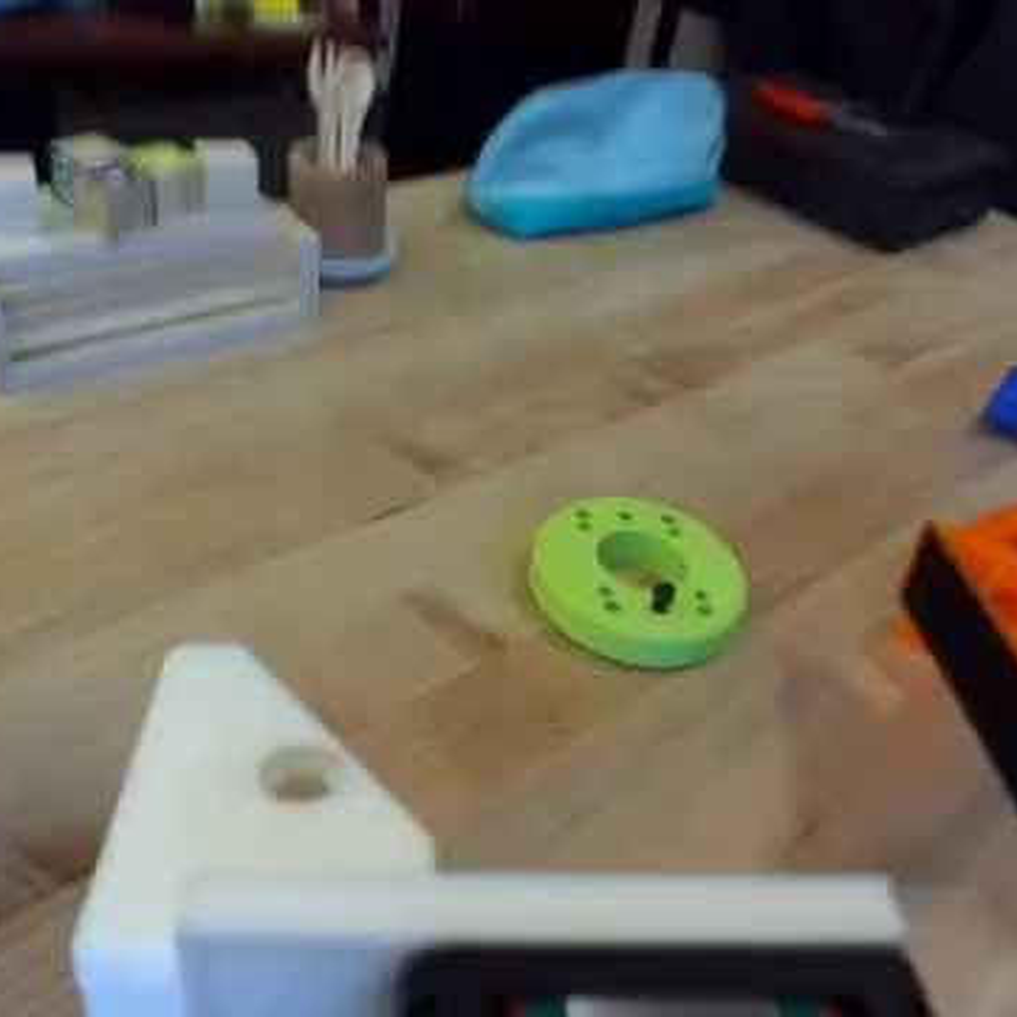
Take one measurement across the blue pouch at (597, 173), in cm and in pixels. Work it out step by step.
Physical size ≈ 9.8 cm
Edge pixels: (587, 81), (604, 227)
Apparent size = sqrt((604 - 587)^2 + (227 - 81)^2) = 147 px
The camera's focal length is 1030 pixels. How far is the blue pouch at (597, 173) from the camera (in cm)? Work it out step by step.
Distance from the camera = focal length * physical size / apparent size = 1030 * 9.8 / 147 = 68.7 cm
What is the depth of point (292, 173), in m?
0.60
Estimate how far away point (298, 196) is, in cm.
60.3
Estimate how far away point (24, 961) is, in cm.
27.8
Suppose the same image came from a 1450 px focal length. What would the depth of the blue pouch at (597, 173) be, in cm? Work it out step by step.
Distance from the camera = focal length * physical size / apparent size = 1450 * 9.8 / 147 = 96.7 cm
